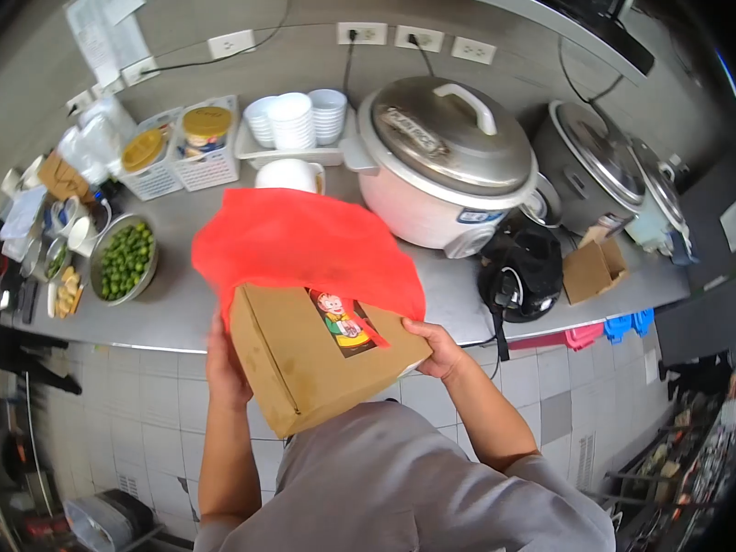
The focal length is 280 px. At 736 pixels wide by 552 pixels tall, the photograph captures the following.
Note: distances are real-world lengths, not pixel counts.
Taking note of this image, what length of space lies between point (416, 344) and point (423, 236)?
265 millimetres

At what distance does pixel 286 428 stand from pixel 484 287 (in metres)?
0.546

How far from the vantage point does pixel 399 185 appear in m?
0.484

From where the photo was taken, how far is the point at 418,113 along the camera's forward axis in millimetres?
439

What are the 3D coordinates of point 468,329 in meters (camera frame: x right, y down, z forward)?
(0.233, 0.121, 0.617)

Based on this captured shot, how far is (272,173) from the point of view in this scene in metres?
0.624

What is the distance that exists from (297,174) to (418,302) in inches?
16.42

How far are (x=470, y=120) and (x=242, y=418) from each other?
63.2cm

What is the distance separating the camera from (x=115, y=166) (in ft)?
1.768

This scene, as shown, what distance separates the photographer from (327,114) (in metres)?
0.638

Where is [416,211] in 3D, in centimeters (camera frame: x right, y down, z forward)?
(9.3, -12.2, 52.6)

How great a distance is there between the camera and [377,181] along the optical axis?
52.8cm

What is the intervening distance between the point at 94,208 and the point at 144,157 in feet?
1.258

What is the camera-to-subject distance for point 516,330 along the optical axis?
0.654 metres

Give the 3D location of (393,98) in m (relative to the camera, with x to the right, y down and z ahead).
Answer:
(0.056, -0.346, 0.477)

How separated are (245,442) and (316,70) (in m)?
0.897

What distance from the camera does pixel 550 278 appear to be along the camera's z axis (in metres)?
0.599

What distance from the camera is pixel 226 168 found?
63.9cm
